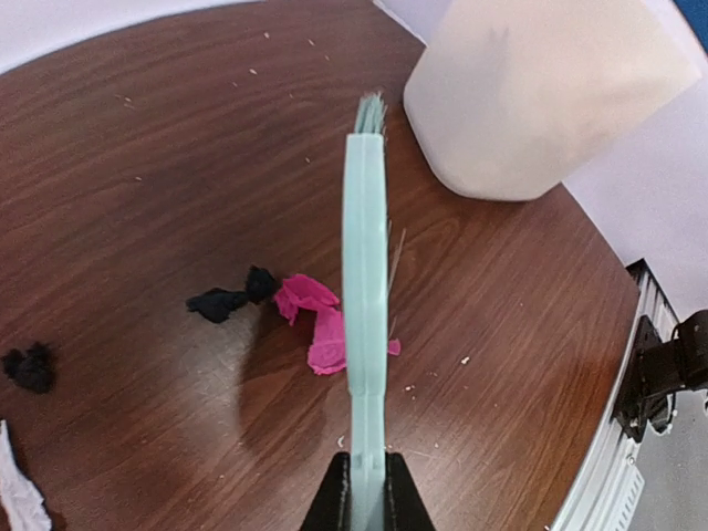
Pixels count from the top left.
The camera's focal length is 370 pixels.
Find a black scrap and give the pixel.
(231, 297)
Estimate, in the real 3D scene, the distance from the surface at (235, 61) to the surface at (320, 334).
Straight line: 31.3 cm.
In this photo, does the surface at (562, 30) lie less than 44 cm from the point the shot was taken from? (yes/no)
yes
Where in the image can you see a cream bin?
(543, 95)
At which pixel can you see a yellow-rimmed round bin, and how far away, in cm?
I can't see the yellow-rimmed round bin here.
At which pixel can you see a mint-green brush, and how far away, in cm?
(366, 310), 8.2 cm
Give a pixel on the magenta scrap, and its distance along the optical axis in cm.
(330, 347), 25.0 cm
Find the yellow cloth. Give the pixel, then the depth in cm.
There isn't a yellow cloth in this view.
